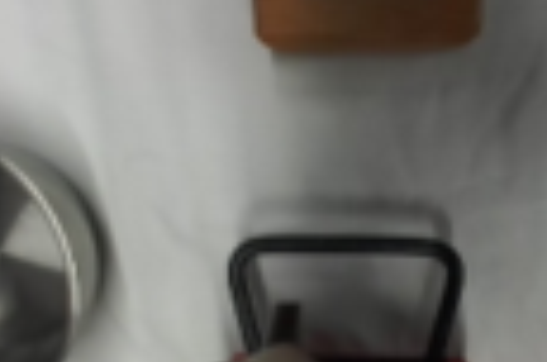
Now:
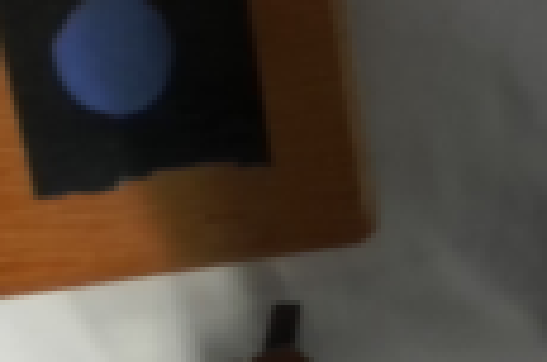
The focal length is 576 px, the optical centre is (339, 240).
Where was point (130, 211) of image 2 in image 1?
[356, 4]
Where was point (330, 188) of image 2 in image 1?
[462, 5]
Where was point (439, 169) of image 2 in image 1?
[506, 26]
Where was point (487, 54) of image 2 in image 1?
out of view
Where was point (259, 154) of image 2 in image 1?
out of view
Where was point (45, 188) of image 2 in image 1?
out of view
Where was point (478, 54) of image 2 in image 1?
out of view
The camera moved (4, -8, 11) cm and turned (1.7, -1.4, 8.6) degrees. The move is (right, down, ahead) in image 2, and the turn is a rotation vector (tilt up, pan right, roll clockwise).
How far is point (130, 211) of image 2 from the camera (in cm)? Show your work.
Same point in image 1: (356, 4)
Lens distortion: small
With the camera's turn undone = (356, 4) rotated by (-1.7, 1.4, -8.6) degrees = (336, 23)
Shift in x = 336 - 130 = 206 px
Pixels from centre = 336 - 339 = -3 px
Depth = (focal length · move right - pixels from centre · move ahead) / shift = (576 · 4 - (-3) · 11) / 206 = (2304 - (-33)) / 206 = 2337 / 206 = 11.3 cm
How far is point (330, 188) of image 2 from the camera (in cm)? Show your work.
Same point in image 1: (462, 5)
Lens distortion: small
With the camera's turn undone = (462, 5) rotated by (-1.7, 1.4, -8.6) degrees = (440, 7)
Shift in y = 7 - 188 = -181 px
Pixels from centre = 7 - 240 = -233 px
Depth = (focal length · move down - pixels from centre · move ahead) / shift = (576 · (-8) - (-233) · 11) / (-181) = (-4608 - (-2563)) / (-181) = -2045 / (-181) = 11.3 cm
